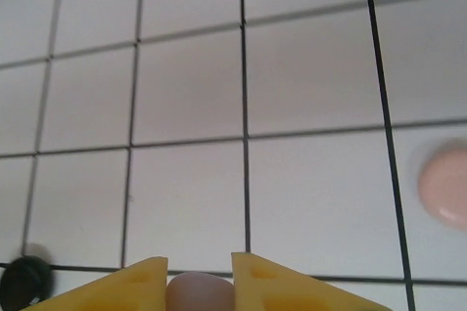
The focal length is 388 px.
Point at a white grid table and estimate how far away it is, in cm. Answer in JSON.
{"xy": [192, 90], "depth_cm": 32.6}
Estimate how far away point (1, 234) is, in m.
0.350
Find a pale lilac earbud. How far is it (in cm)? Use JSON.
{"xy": [198, 298], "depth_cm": 9.1}
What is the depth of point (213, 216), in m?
0.289
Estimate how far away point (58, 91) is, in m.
0.376
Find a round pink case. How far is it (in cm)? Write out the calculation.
Position in the image: (463, 187)
Edges: (461, 148), (461, 229)
Size in pixels = 229 - 148 = 81 px
Physical size: about 4.8 cm
Distance from the camera = focal length * physical size / size in pixels = 388 * 4.8 / 81 = 23.0 cm
